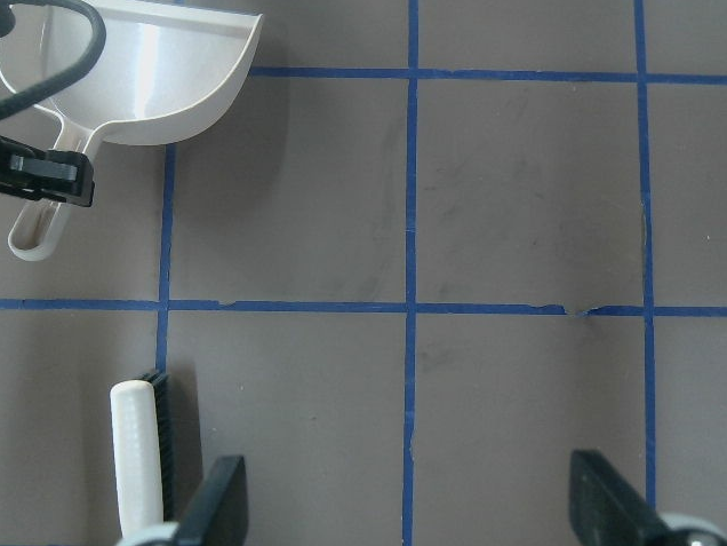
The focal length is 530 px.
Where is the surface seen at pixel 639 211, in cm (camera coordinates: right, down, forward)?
(27.6, -6.2, 52.4)

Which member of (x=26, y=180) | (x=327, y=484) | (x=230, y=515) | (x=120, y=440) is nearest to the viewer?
(x=230, y=515)

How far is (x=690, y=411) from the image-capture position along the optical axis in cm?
51.2

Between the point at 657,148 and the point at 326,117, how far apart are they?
0.336 meters

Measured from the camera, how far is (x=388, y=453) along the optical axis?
51.1 cm

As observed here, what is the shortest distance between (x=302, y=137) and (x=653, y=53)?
1.213 ft

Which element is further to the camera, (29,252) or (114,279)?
(114,279)

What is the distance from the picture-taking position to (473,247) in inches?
20.58

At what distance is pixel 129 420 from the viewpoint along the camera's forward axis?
45.4 centimetres

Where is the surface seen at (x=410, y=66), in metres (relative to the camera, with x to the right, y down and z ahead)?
(0.048, -0.209, 0.534)

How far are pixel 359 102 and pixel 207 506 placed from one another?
0.472 meters

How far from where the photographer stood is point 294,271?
0.522 m

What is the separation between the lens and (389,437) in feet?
1.680

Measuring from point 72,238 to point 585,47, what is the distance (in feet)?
1.806

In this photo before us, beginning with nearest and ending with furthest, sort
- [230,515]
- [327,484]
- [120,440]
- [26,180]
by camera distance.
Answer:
1. [230,515]
2. [26,180]
3. [120,440]
4. [327,484]

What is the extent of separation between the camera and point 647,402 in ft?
1.682

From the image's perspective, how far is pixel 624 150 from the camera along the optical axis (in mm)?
528

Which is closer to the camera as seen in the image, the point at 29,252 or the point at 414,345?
the point at 29,252

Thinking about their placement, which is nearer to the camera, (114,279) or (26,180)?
(26,180)

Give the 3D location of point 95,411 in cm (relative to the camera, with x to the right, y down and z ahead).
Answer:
(-25.9, 13.4, 51.4)

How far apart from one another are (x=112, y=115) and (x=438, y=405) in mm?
417

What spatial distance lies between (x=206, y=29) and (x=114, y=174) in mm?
170

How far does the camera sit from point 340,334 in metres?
0.518
